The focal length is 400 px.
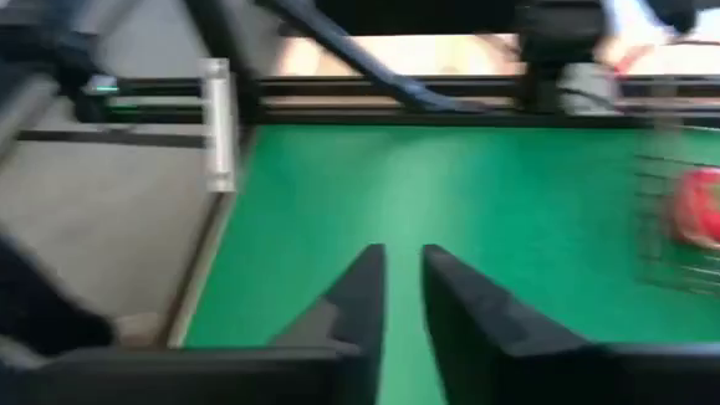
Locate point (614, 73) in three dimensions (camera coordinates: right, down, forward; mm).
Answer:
(324, -163, 497)

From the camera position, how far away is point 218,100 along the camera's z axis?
0.479 m

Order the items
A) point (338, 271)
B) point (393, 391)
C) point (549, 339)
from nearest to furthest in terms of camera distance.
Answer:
point (549, 339) < point (393, 391) < point (338, 271)

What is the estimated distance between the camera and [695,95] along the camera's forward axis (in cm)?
47.5

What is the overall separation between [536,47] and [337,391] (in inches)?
16.77

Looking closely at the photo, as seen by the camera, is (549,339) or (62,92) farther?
(62,92)

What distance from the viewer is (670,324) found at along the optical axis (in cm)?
34.2

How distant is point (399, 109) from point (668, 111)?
322mm

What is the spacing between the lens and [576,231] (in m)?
0.404

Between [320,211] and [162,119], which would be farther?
[162,119]

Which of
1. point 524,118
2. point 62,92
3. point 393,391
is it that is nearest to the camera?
point 393,391

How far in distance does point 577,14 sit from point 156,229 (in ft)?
1.645

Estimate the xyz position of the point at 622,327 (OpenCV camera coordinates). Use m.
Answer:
(0.232, 0.110, 0.346)

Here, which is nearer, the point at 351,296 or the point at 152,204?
the point at 351,296

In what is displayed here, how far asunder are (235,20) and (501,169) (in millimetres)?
351

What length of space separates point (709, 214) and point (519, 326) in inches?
15.47

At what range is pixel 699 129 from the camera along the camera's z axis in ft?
1.497

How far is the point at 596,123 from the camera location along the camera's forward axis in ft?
1.548

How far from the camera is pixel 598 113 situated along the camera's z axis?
465 mm

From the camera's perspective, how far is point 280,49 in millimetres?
623

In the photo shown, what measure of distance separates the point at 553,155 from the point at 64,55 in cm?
60.5

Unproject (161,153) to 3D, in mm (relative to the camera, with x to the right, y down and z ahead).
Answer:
(-269, -66, 554)

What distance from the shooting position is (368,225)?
441 mm
